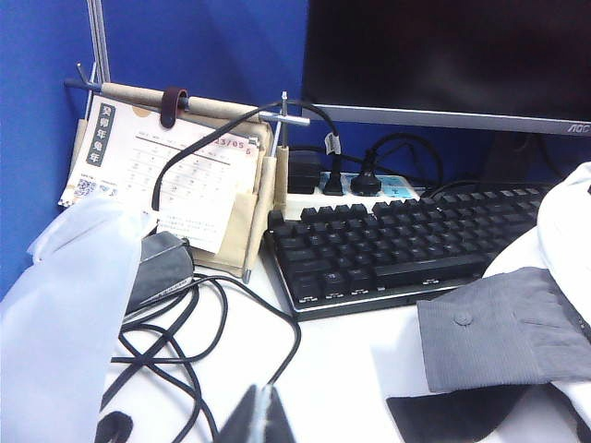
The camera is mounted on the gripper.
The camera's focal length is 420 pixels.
Depth to the surface at column 93, row 150, please.
(a) 21.1 cm
(b) 41.0 cm

b

Taking depth into account, what's the distance between the surface at column 471, row 209 and the surface at column 254, row 194?
(a) 25.1 cm
(b) 11.6 cm

a

Q: distance between the surface at column 93, row 150 and the surface at column 572, row 301?
(a) 21.1 cm
(b) 42.2 cm

b

Give me the depth of the surface at column 486, row 428.
(a) 27.2 cm
(b) 57.6 cm

a

